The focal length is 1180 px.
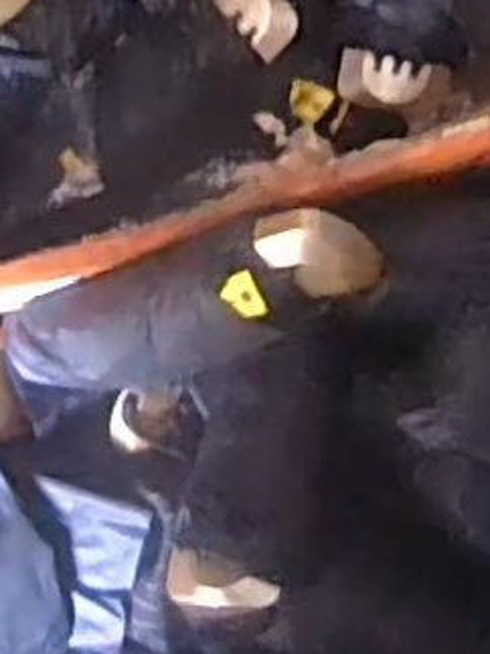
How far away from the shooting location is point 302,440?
1.537 feet

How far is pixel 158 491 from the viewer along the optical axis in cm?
52.5

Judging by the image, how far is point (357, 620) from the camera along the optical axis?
474 millimetres

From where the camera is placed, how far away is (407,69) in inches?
22.93

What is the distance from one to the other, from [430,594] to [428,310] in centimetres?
11.3

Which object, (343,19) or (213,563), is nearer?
(213,563)

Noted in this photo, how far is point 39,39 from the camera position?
0.557 metres

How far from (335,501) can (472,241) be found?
0.372ft

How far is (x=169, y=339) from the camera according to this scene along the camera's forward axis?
18.80 inches

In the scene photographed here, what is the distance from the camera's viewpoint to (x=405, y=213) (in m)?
0.467

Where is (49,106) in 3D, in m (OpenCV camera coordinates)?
(-0.094, -0.106, 0.573)

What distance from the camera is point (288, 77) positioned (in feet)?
1.982

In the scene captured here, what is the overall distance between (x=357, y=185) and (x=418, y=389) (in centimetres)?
8.3

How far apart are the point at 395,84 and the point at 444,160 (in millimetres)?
127

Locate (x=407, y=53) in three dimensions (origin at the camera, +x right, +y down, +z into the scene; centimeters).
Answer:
(7.5, -12.7, 57.5)

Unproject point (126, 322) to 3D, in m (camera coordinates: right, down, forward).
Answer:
(-0.048, -0.002, 0.479)

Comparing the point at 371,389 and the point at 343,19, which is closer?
the point at 371,389

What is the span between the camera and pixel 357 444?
473mm

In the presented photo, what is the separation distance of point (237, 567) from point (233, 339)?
0.091m

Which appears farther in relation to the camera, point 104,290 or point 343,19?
point 343,19

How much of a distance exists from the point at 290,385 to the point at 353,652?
0.367 feet
